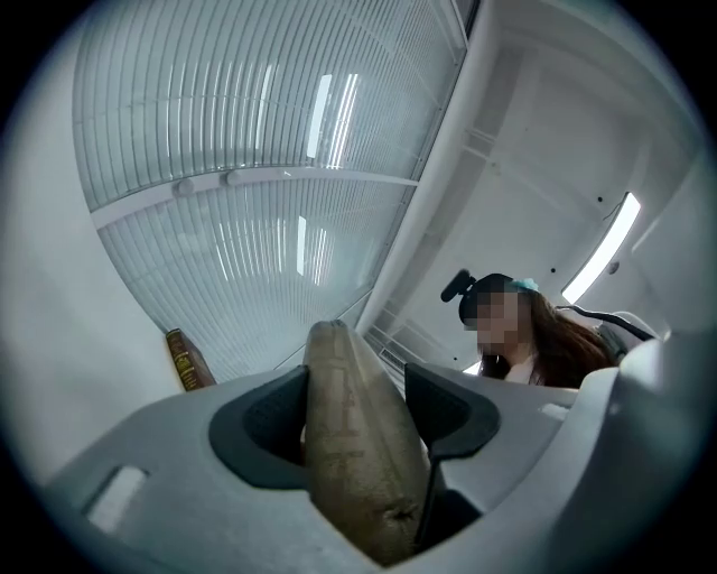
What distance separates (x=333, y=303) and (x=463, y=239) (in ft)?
6.278

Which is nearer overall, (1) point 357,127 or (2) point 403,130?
(1) point 357,127

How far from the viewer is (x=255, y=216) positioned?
0.414 meters

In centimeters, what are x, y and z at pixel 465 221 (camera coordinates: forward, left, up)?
(188.6, -138.9, 80.2)

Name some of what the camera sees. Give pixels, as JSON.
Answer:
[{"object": "book", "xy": [186, 359]}, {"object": "case", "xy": [356, 448]}]

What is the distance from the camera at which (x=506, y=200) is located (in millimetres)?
1456

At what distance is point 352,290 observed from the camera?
1432 millimetres

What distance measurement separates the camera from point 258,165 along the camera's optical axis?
0.327 m

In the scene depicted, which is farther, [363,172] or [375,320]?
[375,320]

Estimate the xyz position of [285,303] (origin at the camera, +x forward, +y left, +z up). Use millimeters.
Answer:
(761, 340, -92)

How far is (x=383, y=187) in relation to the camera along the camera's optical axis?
2.840 ft

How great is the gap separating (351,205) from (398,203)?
0.560 meters

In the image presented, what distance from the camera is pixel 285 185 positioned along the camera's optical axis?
1.389 feet

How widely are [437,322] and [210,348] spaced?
3137 mm

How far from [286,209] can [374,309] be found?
96.06 inches

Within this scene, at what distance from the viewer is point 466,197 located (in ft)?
5.718

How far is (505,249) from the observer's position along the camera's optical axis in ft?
5.595
